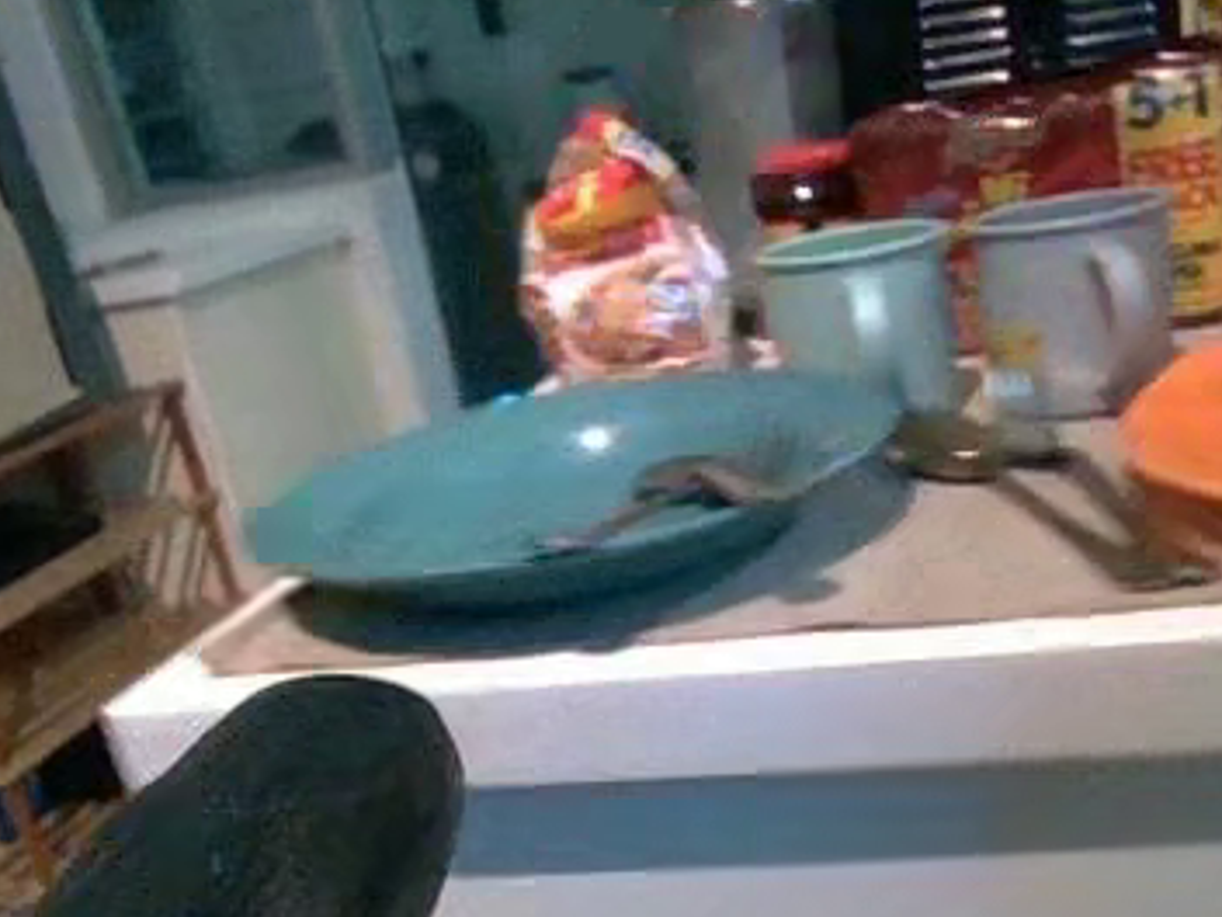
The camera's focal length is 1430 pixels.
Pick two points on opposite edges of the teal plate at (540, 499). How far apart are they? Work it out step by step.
True size ~ 22.8 cm
Edge pixels: (254, 552), (893, 436)
Apparent size = sqrt((893 - 254)**2 + (552 - 436)**2) = 649 px
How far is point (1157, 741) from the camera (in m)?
0.398
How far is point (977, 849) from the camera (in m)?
0.435
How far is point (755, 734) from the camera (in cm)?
41.9
